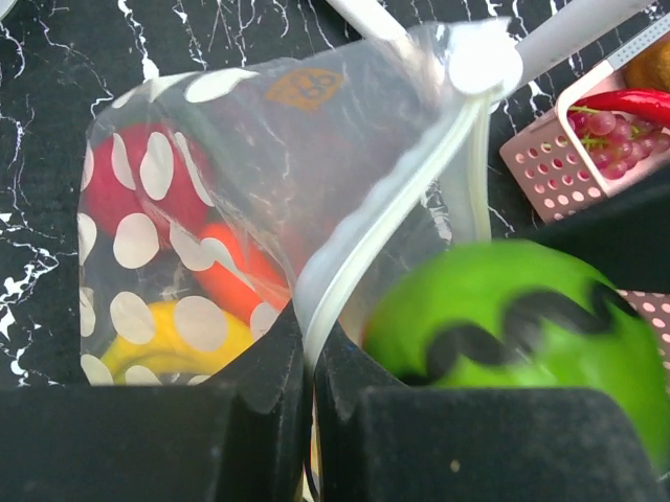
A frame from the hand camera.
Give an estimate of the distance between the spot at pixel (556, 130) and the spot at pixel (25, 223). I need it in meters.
0.366m
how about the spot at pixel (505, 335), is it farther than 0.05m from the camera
yes
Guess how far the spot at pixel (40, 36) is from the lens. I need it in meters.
0.302m
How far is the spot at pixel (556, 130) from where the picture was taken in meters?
0.321m
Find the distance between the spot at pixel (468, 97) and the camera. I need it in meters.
0.111m
